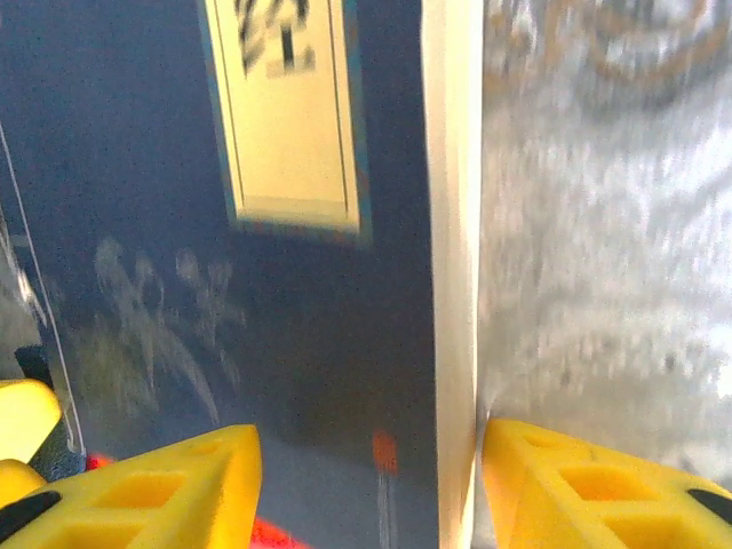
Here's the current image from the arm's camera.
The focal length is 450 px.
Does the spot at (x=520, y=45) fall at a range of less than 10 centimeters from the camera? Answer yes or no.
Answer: Yes
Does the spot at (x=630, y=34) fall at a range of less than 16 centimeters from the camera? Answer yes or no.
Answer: Yes
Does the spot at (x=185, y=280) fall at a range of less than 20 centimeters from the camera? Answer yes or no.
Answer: Yes
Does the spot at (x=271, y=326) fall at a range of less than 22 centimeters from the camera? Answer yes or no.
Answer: Yes
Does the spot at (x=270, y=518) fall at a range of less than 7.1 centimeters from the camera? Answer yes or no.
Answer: No
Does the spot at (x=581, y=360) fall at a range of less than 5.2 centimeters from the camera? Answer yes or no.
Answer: No
